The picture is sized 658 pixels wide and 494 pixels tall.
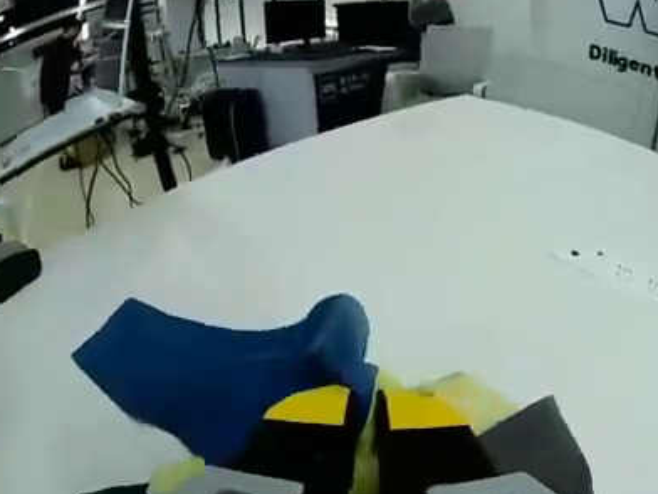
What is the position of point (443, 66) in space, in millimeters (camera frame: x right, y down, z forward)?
(718, -1145, 1959)

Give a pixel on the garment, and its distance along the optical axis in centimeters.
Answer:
(230, 368), 22.6 centimeters

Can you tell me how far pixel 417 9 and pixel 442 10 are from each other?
17.9 cm

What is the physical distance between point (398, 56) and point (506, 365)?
233.9 centimetres

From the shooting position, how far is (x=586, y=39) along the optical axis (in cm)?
156.8

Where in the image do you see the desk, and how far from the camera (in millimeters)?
(608, 360), 199 millimeters

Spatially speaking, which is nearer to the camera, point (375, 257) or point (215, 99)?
point (375, 257)

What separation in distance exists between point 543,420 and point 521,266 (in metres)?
0.195

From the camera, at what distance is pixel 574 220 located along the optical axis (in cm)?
35.1

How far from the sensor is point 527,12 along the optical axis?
1595 millimetres

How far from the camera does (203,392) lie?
0.700 feet

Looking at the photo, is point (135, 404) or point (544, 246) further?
point (544, 246)

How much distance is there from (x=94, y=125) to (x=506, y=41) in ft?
7.733

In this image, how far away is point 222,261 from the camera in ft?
1.124

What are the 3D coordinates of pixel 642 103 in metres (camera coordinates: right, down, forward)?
(1.987, -0.894, 1.461)

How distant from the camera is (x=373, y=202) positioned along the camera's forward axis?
41.7 centimetres

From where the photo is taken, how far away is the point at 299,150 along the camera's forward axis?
57.3 centimetres

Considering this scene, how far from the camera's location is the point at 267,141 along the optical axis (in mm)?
2449

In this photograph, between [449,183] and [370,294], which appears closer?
[370,294]
